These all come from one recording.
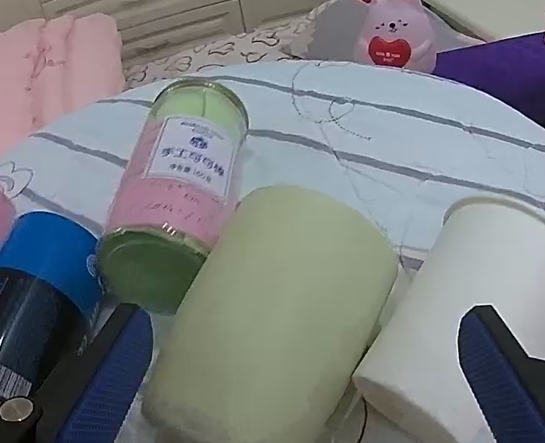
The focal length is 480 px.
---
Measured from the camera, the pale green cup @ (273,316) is 16.5 cm away.
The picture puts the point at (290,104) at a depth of 37.0 cm.
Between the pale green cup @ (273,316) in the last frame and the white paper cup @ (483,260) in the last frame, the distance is 8.0 cm.
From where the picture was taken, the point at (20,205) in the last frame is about 33.7 cm away.
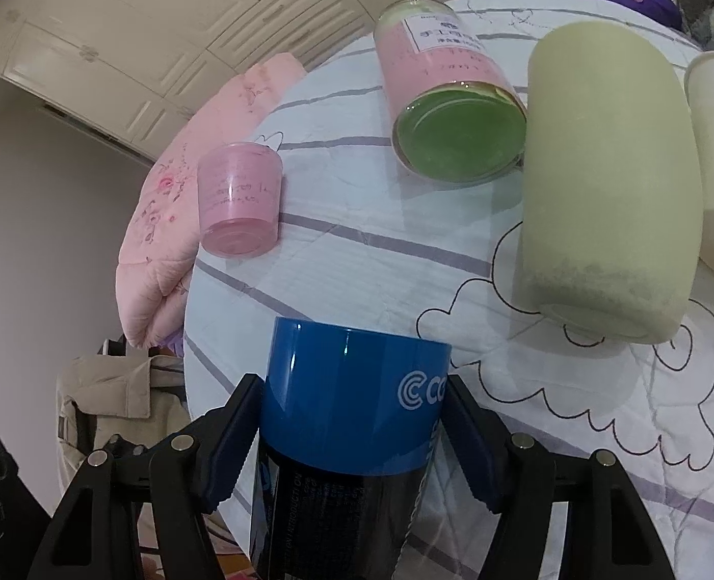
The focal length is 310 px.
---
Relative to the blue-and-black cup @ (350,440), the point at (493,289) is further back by 5.0 cm.
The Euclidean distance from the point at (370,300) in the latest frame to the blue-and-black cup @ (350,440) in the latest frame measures 9.2 cm.
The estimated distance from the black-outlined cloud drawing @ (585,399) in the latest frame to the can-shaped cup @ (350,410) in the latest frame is 9.1 cm.
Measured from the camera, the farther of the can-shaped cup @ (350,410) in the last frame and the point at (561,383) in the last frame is the point at (561,383) in the last frame.
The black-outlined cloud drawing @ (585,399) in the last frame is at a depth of 9.3 cm.
